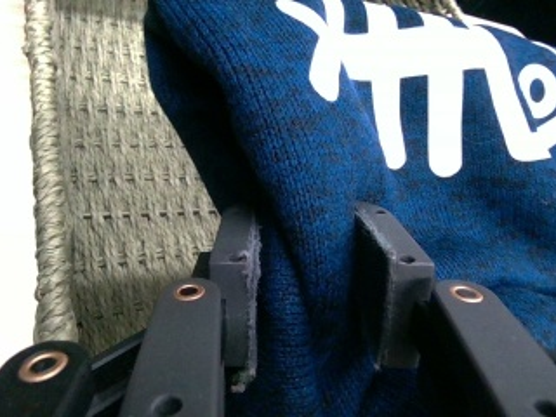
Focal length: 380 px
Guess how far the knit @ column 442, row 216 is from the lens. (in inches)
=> The camera is 5.4 in from the knit @ column 442, row 216.
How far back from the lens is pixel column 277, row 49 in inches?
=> Close to 3.4 in.
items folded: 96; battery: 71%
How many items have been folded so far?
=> 96 items
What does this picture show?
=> A dark gripper has its two jaws on either side of a fold of blue knitted fabric with a white printed design, with a woven surface behind it.
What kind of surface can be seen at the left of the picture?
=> It is a woven, wicker-like surface in a greyish tan colour.
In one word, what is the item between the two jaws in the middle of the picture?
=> Fabric
